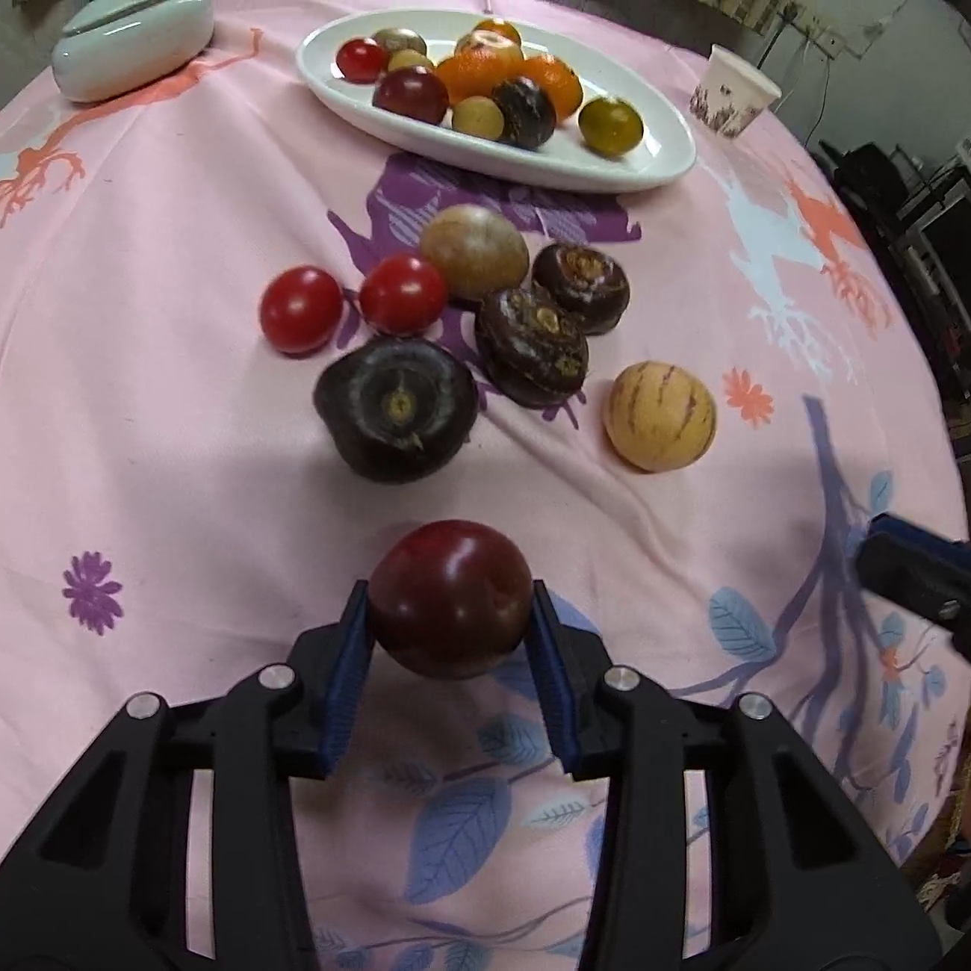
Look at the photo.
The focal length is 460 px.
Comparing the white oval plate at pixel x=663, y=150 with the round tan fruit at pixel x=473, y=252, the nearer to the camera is the round tan fruit.
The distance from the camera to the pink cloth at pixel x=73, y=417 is one hundred twenty-eight millimetres.
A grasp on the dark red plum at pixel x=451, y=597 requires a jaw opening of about thirty-eight millimetres.
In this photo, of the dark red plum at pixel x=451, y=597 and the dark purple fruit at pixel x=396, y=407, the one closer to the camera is the dark red plum.
